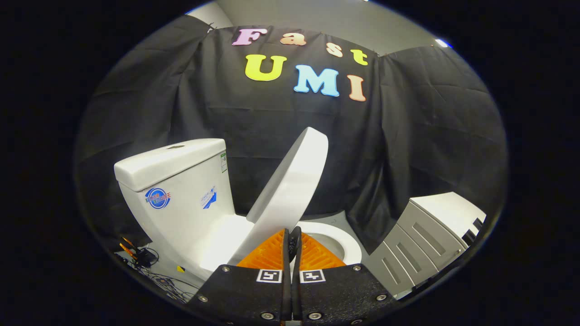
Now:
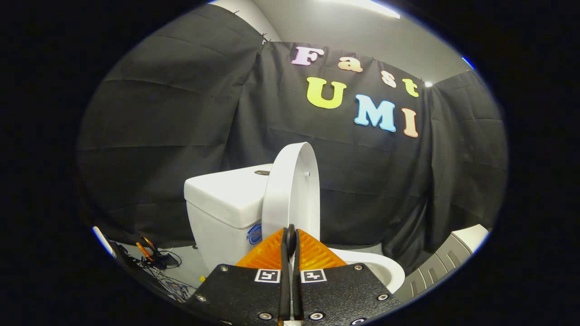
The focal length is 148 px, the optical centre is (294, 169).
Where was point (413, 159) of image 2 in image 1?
[363, 122]
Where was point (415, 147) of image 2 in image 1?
[364, 111]
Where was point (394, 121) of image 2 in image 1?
[338, 87]
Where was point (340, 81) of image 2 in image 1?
[281, 55]
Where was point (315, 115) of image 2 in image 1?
[253, 89]
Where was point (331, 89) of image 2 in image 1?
[270, 63]
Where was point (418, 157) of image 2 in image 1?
[369, 121]
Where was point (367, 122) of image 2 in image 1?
[307, 89]
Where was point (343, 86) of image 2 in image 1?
[283, 58]
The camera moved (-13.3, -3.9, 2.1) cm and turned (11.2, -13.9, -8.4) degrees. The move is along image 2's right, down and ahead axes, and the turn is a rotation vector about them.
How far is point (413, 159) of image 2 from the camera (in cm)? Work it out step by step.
In image 1: (363, 122)
Lens distortion: too large to triangulate
Depth ≈ 92.8 cm
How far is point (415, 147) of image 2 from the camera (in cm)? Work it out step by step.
In image 1: (364, 111)
Lens distortion: too large to triangulate
Depth ≈ 92.5 cm
